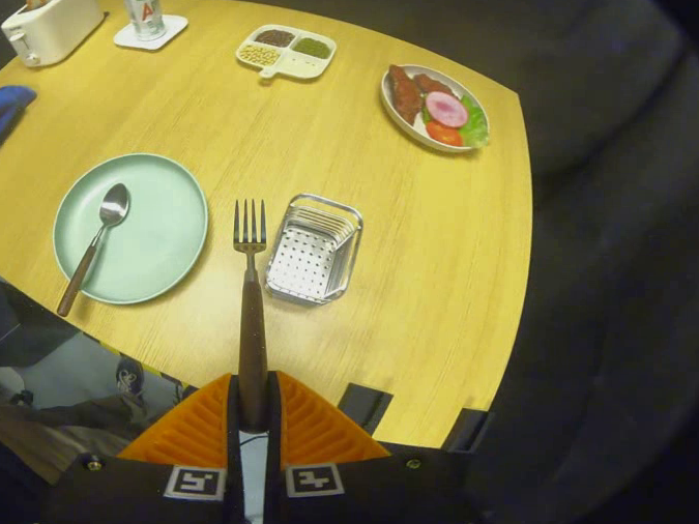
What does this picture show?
A gripper with orange fingers holds a fork over a wooden table set with a plate, a spoon, a metal basket and some food.
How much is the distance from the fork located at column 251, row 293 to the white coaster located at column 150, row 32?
Around 0.630 meters
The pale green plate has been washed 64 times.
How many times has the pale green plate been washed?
64 times
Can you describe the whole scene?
A light wooden table holds a pale green plate with a spoon on it, a small metal basket, a divided dish and a plate of food. At the bottom, a gripper with orange fingers holds a fork with a dark handle. A white toaster and a can on a white coaster sit toward the upper left.
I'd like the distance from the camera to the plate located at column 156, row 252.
Around 0.357 meters
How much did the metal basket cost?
I can't tell its price from the photo.
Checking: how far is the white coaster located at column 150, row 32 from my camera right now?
Around 0.412 meters
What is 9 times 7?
63
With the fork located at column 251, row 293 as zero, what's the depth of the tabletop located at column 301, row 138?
Around 0.256 meters
